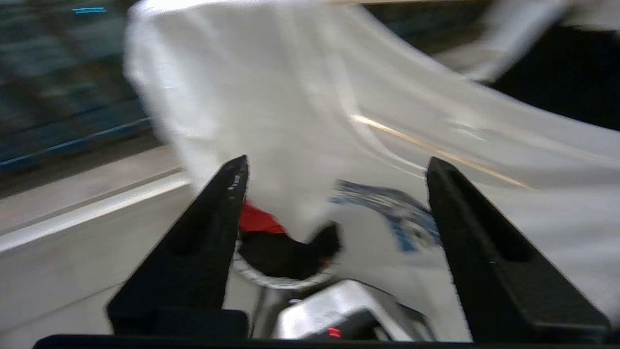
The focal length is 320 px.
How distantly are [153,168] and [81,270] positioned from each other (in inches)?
17.00

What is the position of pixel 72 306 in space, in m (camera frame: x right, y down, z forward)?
(-0.810, 0.438, 1.050)

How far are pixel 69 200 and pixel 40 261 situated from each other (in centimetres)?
26.7

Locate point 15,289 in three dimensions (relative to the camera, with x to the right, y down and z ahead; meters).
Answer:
(-0.979, 0.373, 1.029)

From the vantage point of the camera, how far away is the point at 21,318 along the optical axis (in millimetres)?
1014

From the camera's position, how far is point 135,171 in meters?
1.06

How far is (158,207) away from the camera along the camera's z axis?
1176 mm

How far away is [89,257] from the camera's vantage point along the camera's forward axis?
109.1 cm

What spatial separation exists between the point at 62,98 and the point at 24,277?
68.7cm

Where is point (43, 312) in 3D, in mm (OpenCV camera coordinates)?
(-888, 451, 1030)

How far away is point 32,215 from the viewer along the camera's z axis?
95.9cm

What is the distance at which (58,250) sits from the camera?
106.7cm

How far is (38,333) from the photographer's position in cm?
101.0

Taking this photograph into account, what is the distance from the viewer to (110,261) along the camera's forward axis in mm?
1102

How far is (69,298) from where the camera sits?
1053mm

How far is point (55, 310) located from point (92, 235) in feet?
0.86

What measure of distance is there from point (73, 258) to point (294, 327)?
81.3 cm
